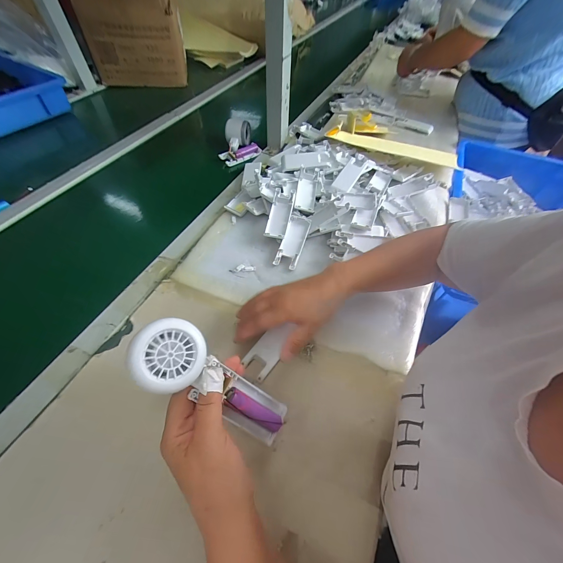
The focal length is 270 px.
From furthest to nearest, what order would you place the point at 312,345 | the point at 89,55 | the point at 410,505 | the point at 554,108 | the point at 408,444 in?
the point at 89,55 > the point at 554,108 > the point at 312,345 > the point at 408,444 > the point at 410,505

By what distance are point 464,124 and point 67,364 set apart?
41.77 inches

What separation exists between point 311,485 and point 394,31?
190.2cm

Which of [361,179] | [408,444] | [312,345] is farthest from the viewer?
[361,179]

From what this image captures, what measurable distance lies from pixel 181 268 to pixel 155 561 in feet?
1.17

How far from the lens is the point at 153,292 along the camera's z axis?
0.43 m

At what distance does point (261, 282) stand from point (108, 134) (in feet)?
3.02

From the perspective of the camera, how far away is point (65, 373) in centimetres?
35.4

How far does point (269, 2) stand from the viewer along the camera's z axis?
49.6 centimetres

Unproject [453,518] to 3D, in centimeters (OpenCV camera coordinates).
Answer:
(10.9, 15.0, 16.9)

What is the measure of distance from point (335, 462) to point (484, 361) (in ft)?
0.65

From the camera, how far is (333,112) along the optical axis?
0.81 metres

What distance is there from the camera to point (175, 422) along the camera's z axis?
22.1cm

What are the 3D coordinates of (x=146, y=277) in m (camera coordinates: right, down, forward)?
(-0.225, -0.007, 0.446)

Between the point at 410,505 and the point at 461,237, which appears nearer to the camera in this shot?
the point at 410,505

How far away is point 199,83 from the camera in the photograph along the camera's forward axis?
105.2 cm

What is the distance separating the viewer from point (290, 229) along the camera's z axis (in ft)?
1.59

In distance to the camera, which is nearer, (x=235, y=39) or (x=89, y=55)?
(x=89, y=55)

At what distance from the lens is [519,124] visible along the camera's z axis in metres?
0.70

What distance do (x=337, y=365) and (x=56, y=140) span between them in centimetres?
94.9

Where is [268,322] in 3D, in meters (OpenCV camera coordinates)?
(-0.017, 0.051, 0.332)

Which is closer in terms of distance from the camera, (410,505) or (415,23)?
(410,505)

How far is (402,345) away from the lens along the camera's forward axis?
0.39m
